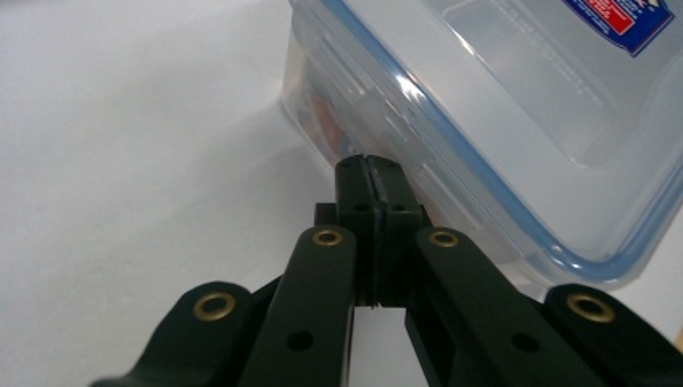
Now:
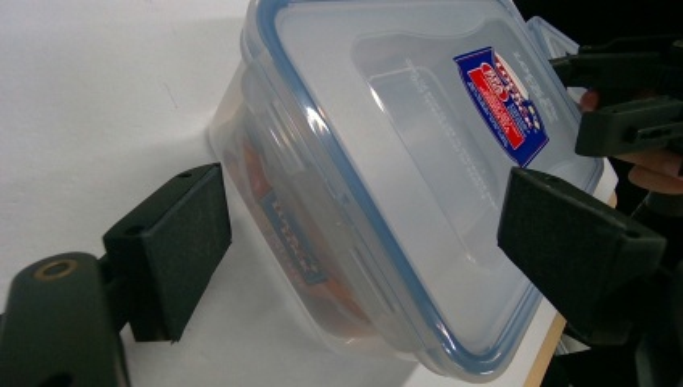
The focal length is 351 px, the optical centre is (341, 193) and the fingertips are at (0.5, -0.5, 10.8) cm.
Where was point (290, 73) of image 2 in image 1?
[337, 4]
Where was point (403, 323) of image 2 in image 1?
[496, 234]
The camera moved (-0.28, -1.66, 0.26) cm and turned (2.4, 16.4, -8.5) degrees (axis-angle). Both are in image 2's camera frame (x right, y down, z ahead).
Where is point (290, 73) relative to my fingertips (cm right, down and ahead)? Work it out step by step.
In image 1: (337, 4)
Lens distortion: small
With the camera's turn undone = (337, 4) rotated by (-2.4, -16.4, 8.5) degrees = (263, 11)
Parallax in y = 11 - 73 = -62 px
Pixels from centre = 11 - 193 = -182 px
Depth = (focal length * move down - pixels from centre * move ahead) / parallax = (351 * (-1.66) - (-182) * 0.26) / (-62) = (-582.66 - (-47.32)) / (-62) = -535.34 / (-62) = 8.6 cm
Right of the camera = (x - centre x) * depth / focal length = (290 - 341) * 8.6 / 351 = -1.2 cm
Down from the camera = (y - centre y) * depth / focal length = (73 - 193) * 8.6 / 351 = -2.9 cm
Offset = (right, down, depth) - fingertips = (-1.2, -2.9, 8.6) - (0.5, -0.5, 10.8) = (-1.7, -2.4, -2.2) cm
Between the fingers? no
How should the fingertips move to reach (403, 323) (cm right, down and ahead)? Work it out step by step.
In image 1: (496, 234)
Lens distortion: small
With the camera's turn undone = (496, 234) rotated by (-2.4, -16.4, 8.5) degrees = (380, 259)
Parallax in y = 259 - 323 = -64 px
Pixels from centre = 259 - 193 = 66 px
Depth = (focal length * move down - pixels from centre * move ahead) / parallax = (351 * (-1.66) - 66 * 0.26) / (-64) = (-582.66 - 17.16) / (-64) = -599.82 / (-64) = 9.4 cm
Right of the camera = (x - centre x) * depth / focal length = (403 - 341) * 9.4 / 351 = 1.7 cm
Down from the camera = (y - centre y) * depth / focal length = (323 - 193) * 9.4 / 351 = 3.5 cm
Offset = (right, down, depth) - fingertips = (1.7, 3.5, 9.4) - (0.5, -0.5, 10.8) = (1.2, 4.0, -1.4) cm
Between the fingers? no
